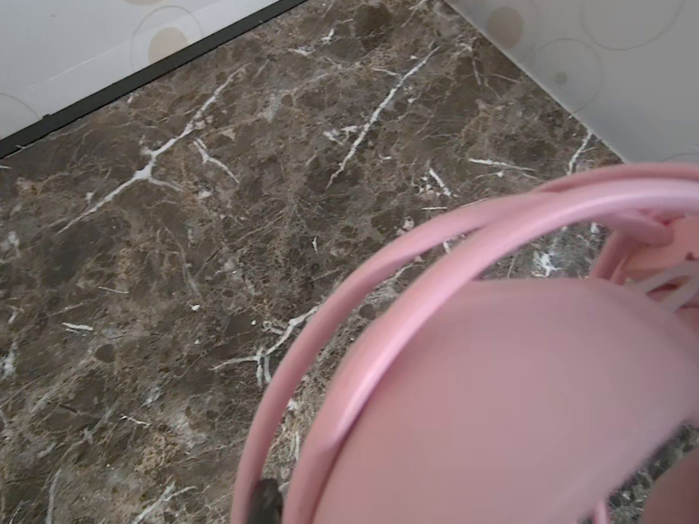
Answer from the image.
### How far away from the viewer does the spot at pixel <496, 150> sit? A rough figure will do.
0.54 m.

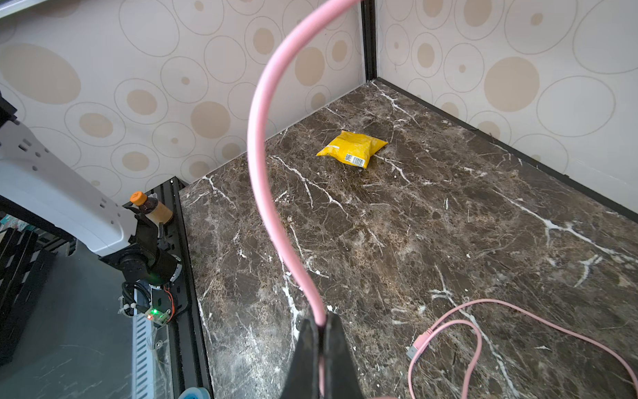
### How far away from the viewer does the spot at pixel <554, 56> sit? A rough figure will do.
0.39 m.

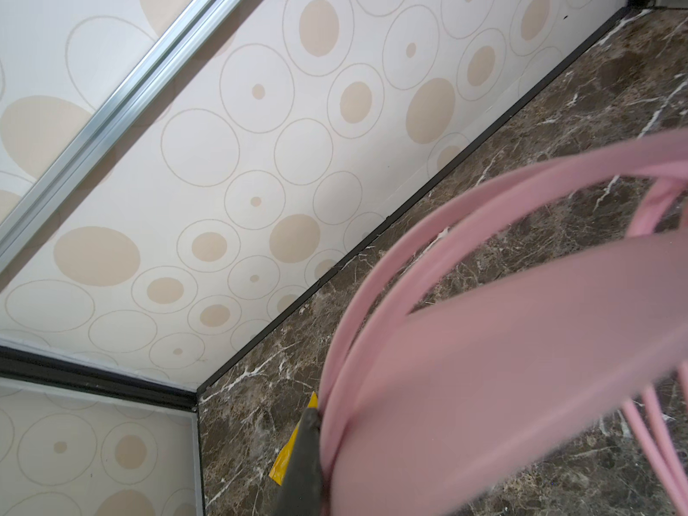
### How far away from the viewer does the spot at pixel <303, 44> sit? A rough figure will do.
0.39 m.

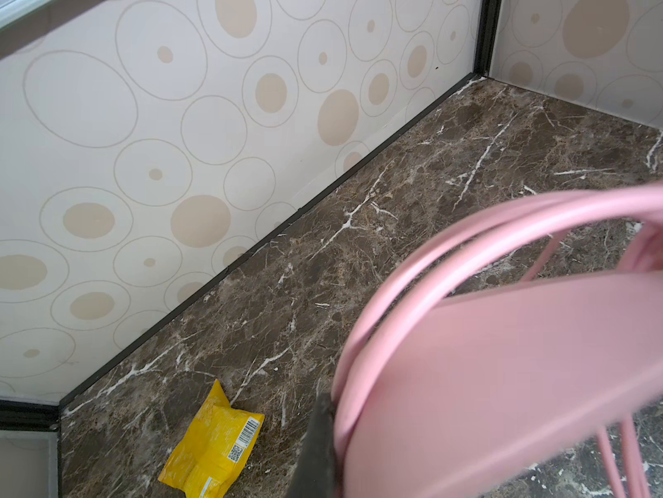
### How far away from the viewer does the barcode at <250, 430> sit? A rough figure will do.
0.36 m.

